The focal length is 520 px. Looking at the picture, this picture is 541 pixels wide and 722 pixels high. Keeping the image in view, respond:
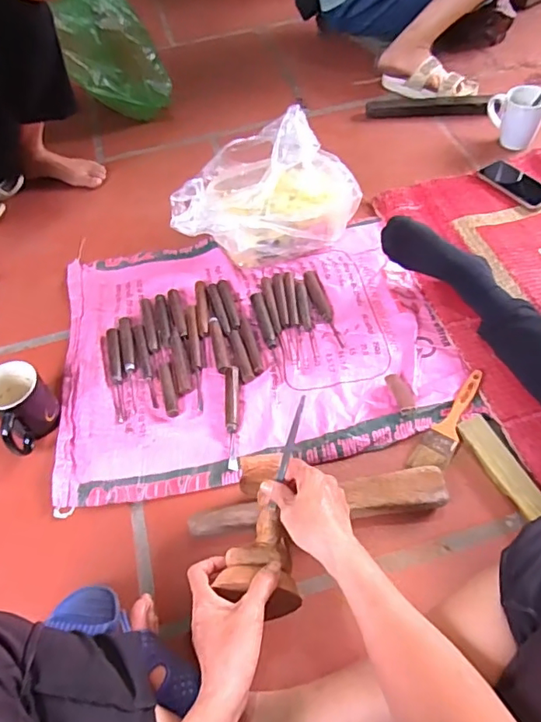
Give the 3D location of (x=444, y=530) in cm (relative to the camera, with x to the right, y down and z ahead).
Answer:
(22.5, 21.9, 67.6)

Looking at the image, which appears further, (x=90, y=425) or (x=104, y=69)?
(x=104, y=69)

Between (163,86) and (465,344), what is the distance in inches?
36.90

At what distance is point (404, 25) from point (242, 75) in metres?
0.416

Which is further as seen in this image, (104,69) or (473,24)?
(473,24)

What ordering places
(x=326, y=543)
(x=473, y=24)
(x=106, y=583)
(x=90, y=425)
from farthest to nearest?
(x=473, y=24), (x=90, y=425), (x=106, y=583), (x=326, y=543)

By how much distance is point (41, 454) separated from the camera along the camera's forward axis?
0.764 metres

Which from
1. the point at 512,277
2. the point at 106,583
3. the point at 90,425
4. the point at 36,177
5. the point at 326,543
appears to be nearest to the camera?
the point at 326,543

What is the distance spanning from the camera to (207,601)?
0.524m

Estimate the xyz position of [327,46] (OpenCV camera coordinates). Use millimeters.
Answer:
(153, -841, 1396)

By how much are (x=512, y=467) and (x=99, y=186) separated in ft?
3.252

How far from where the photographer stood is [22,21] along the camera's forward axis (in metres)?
0.889

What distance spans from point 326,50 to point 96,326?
1008 millimetres

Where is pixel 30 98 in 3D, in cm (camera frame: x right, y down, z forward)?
(-46.5, -50.8, 101.0)

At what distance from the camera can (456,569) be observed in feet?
2.097

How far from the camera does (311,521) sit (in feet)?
1.783

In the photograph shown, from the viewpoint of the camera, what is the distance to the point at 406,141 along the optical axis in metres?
1.188

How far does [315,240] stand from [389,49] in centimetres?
62.5

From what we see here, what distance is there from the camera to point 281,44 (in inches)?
56.91

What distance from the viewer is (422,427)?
0.738 meters

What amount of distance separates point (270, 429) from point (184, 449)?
5.05 inches

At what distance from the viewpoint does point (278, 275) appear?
0.943 metres

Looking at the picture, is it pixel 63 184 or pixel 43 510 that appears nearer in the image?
pixel 43 510
